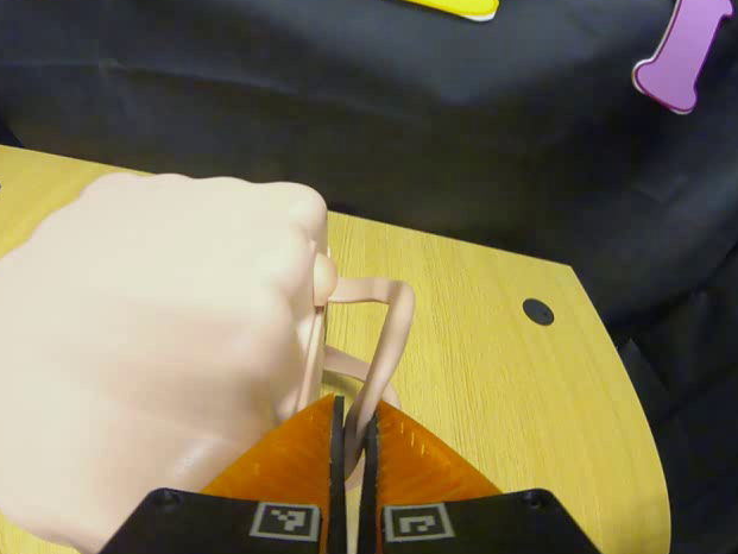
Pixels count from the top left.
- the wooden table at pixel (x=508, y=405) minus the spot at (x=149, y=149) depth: -74mm
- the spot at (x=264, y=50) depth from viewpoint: 349mm
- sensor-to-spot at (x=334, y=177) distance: 487mm
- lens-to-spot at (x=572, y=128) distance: 413mm
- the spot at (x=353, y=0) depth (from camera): 305mm
